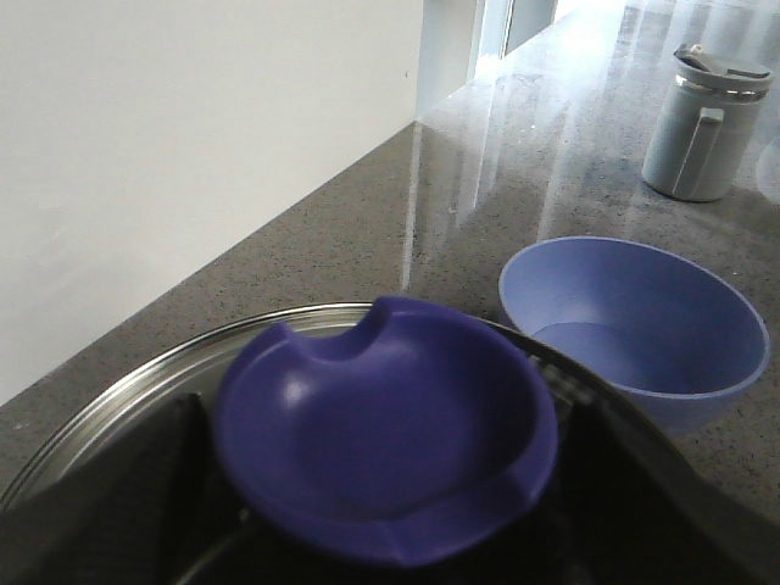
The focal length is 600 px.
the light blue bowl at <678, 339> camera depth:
41 cm
